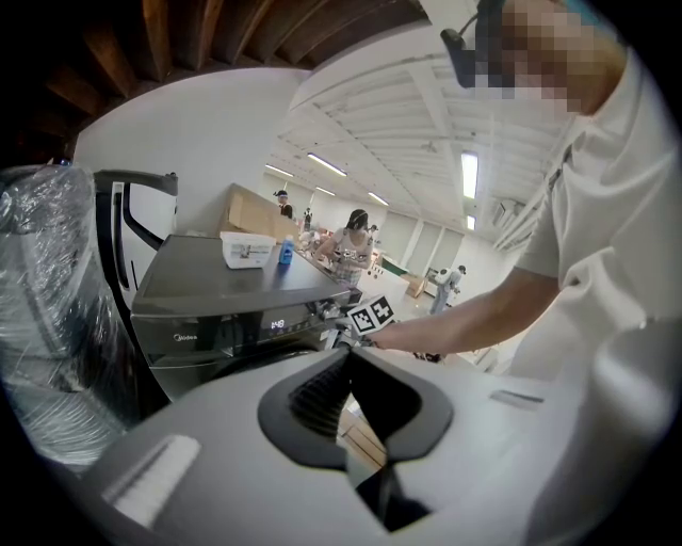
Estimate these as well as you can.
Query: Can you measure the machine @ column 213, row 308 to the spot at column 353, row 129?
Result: roughly 3.16 metres
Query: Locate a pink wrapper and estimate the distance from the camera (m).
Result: can't see any pink wrapper
